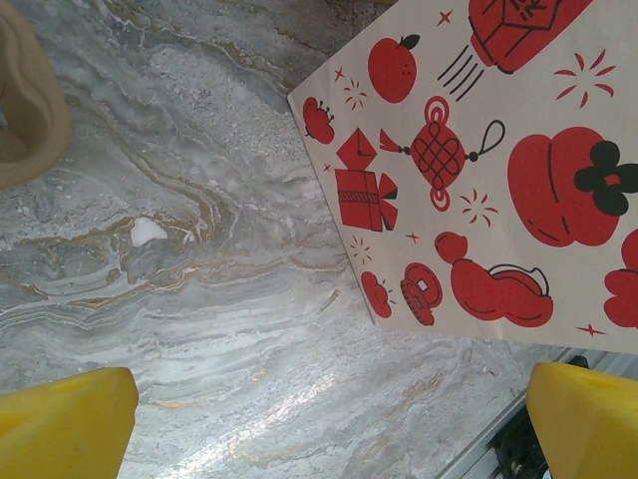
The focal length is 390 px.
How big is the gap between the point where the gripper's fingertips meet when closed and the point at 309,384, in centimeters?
22.4

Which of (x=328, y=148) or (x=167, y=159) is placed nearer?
(x=167, y=159)

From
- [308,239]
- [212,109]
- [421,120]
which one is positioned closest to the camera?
[421,120]

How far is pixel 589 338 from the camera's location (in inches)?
7.97

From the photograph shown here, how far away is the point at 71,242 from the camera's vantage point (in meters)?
0.231

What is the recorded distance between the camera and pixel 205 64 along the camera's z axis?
0.287 m

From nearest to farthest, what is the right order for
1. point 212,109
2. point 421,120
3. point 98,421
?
1. point 98,421
2. point 421,120
3. point 212,109

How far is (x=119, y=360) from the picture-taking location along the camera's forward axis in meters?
0.238

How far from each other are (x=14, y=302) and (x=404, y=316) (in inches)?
10.01

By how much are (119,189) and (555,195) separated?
0.251 m

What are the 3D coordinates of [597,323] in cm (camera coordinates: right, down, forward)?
(13.9, 4.2, 19.6)

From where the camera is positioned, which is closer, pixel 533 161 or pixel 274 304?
pixel 533 161

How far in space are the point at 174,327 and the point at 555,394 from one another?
22.9 cm

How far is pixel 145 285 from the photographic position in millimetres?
250

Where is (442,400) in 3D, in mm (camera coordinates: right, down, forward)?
(114, 155, 375)

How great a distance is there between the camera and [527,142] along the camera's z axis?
0.192 m

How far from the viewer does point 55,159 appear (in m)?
0.196

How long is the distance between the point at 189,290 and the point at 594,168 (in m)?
0.240

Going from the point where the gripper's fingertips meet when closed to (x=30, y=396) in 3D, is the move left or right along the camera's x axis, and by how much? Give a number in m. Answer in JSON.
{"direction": "left", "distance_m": 0.059}

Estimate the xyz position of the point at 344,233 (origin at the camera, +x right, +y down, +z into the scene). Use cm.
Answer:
(1.7, -0.6, 32.7)

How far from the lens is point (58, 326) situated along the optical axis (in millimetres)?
224

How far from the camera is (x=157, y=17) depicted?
10.70 inches

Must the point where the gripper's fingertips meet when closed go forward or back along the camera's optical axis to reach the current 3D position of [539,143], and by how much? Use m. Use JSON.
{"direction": "forward", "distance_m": 0.095}

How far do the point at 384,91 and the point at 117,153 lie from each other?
175 millimetres

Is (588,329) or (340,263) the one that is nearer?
(588,329)

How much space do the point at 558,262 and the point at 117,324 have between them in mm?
255

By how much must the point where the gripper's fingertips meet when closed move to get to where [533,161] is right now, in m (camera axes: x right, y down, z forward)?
(0.103, -0.074, 0.100)
